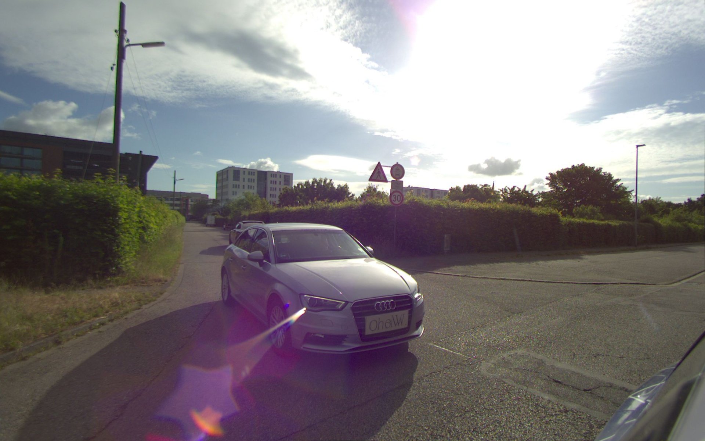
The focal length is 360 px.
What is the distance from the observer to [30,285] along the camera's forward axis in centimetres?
667

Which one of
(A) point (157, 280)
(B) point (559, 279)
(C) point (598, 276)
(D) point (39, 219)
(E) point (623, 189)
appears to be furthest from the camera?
(E) point (623, 189)

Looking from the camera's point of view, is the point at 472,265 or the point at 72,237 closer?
the point at 72,237

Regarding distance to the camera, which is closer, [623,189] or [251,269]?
[251,269]

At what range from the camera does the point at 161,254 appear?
1185 centimetres

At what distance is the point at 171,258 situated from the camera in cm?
1129

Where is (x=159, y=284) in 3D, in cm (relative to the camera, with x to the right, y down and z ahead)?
(-413, 144, 800)

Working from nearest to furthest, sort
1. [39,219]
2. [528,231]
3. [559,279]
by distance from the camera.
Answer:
[39,219]
[559,279]
[528,231]

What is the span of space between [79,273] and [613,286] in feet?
39.6

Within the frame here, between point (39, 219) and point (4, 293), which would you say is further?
point (39, 219)

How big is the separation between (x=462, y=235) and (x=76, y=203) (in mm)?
13669

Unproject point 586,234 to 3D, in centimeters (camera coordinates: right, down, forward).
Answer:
(1650, 120, 2517)

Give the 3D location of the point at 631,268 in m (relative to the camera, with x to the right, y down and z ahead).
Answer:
(10.34, 1.84, 13.27)

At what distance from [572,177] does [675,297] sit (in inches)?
1784

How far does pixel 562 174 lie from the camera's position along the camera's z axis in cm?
4812

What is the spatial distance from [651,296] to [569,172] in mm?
46539

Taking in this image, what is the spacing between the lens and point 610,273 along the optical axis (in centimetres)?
1182

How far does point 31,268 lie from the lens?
701 centimetres

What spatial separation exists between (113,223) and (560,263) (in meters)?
14.6

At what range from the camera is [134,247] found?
9.08 metres

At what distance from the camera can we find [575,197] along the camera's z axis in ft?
153

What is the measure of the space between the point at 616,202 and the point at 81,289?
58180 mm

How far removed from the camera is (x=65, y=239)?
742 centimetres
